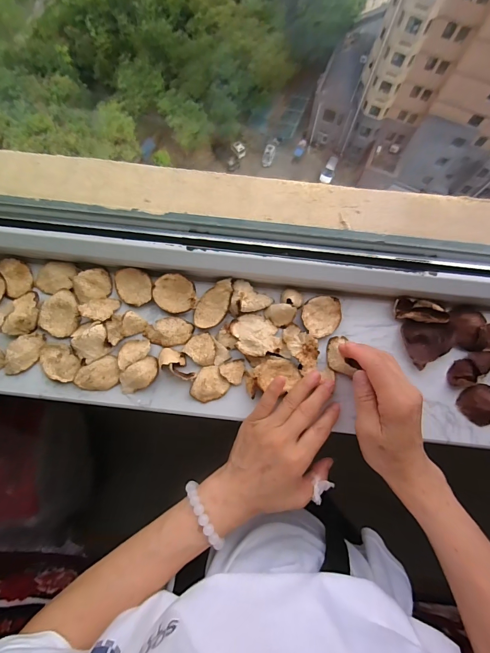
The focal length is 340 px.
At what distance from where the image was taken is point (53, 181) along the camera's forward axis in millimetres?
441

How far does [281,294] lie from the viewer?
1.296 ft

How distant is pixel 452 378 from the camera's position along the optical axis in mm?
373

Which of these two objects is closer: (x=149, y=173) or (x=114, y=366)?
(x=114, y=366)

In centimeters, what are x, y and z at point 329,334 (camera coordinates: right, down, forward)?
(9.5, 0.9, 38.3)

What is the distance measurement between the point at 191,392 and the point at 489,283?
0.344 metres

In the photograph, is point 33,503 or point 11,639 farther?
point 33,503

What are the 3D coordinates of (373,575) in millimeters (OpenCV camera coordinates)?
(146, 283, 388)

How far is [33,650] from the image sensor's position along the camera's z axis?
0.827 feet

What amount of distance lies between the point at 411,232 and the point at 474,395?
0.211 metres

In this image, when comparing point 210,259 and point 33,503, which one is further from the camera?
point 33,503

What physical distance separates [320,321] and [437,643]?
0.306 meters

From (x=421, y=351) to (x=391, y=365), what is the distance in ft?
0.261

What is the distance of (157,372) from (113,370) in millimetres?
50

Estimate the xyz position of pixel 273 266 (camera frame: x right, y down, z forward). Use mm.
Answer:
(32, -66, 373)

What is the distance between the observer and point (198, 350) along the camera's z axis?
14.86 inches

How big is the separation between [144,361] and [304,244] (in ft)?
0.715

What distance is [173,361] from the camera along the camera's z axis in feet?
1.186

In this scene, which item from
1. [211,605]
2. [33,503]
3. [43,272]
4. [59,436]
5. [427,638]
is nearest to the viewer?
[211,605]

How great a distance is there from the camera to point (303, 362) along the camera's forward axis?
14.27 inches

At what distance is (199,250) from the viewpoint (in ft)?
1.211

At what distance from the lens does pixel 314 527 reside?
41.7 centimetres

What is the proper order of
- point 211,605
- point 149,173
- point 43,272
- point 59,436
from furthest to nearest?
1. point 59,436
2. point 149,173
3. point 43,272
4. point 211,605
